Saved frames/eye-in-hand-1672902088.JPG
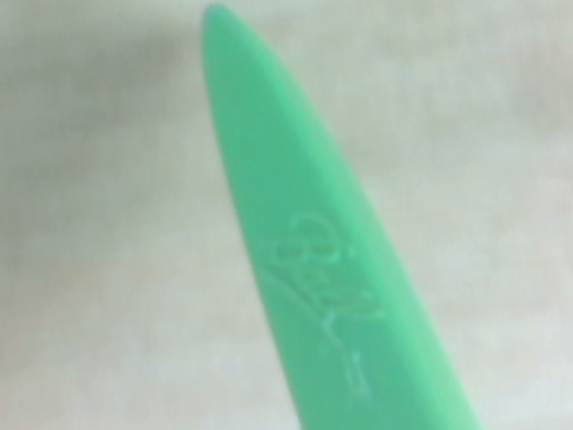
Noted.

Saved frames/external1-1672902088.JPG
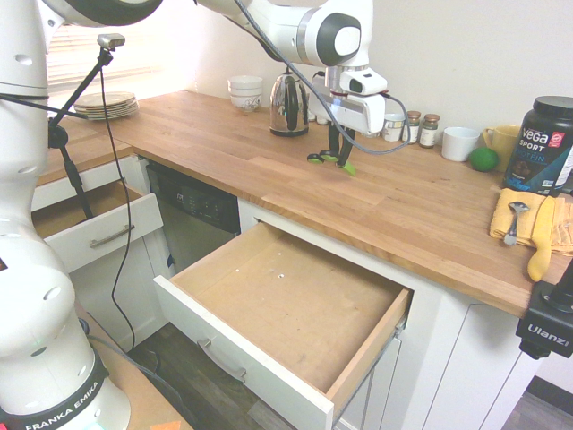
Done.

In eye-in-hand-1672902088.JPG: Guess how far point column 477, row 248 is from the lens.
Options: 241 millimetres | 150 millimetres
241 millimetres
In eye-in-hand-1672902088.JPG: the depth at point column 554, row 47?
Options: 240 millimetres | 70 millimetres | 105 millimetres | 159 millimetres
240 millimetres
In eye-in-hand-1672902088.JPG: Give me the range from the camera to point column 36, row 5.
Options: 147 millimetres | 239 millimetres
239 millimetres
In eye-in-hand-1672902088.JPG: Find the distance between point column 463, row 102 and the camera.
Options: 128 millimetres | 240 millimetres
240 millimetres
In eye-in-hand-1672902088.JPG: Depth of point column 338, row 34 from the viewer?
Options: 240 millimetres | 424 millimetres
240 millimetres
